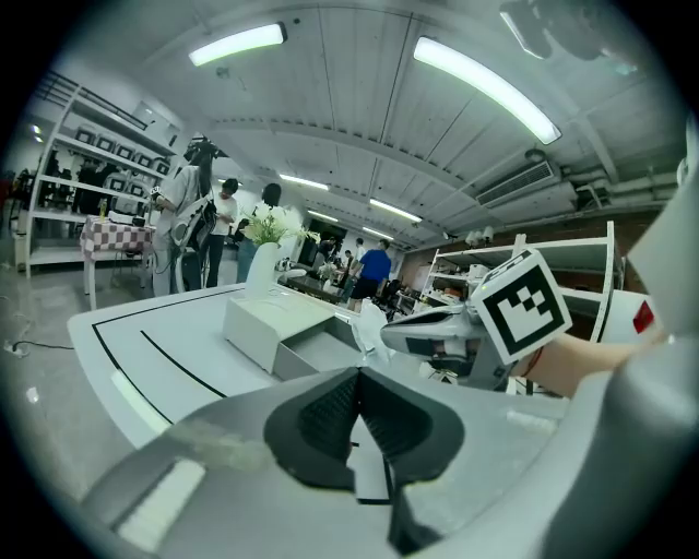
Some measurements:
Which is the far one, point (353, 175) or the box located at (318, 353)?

The more distant is point (353, 175).

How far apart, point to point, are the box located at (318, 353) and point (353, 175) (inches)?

Somewhere around 134.7 inches.

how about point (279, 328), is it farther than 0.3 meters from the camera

no

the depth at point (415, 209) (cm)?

The camera is 337.1 centimeters from point (415, 209).

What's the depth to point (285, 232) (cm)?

It's roughly 45.6 centimeters from the lens.

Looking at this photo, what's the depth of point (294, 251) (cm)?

Roughly 450.8 centimeters from the viewpoint.

